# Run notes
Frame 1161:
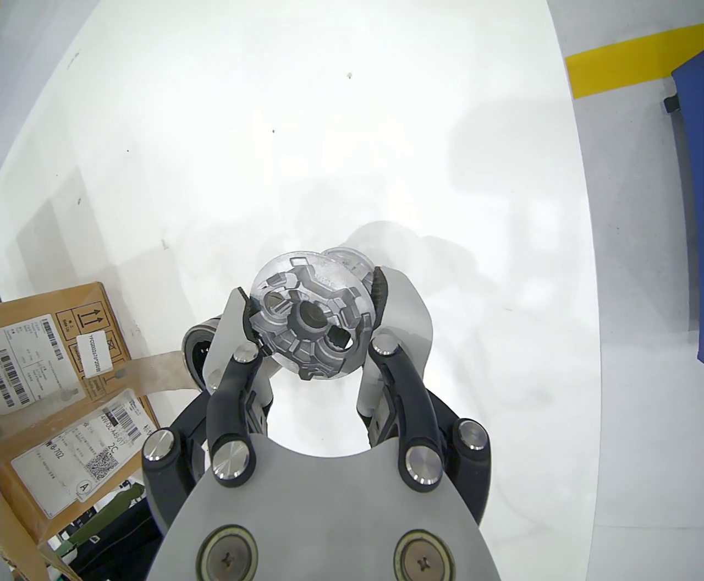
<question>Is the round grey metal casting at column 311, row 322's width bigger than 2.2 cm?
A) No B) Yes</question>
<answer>B</answer>
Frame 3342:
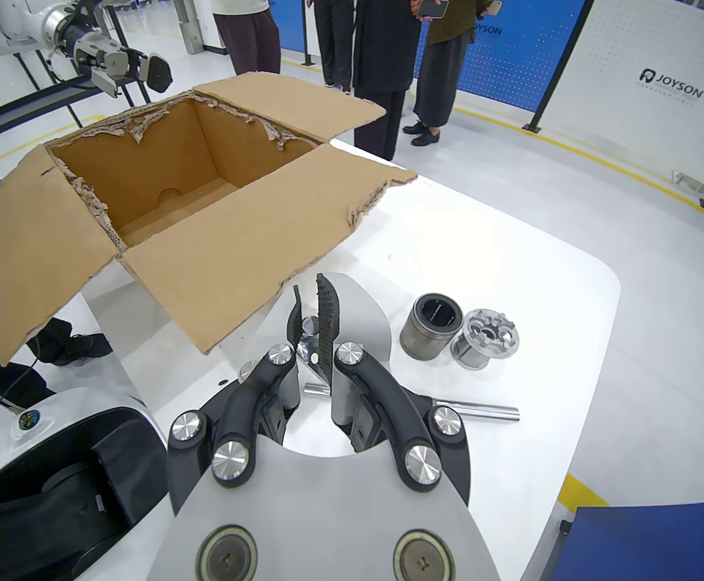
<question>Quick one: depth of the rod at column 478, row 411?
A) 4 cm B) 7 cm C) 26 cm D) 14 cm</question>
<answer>C</answer>
